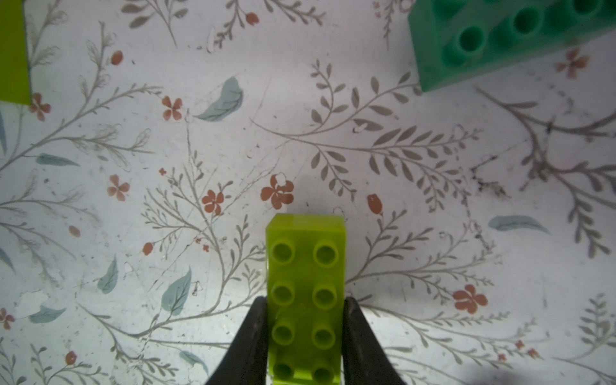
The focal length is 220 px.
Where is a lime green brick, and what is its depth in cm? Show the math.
Pixel: (304, 239)
Endpoints: (267, 299), (343, 299)
Apparent span = 343 − 267 = 76 px
Actual span ≈ 3.1 cm
Distance from the camera = focal length × actual span / apparent span = 220 × 3.1 / 76 = 9.0 cm
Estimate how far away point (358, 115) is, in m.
0.10
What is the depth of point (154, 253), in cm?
12.6
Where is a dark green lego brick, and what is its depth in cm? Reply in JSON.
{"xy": [471, 36], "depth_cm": 7.2}
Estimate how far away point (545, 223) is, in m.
0.10
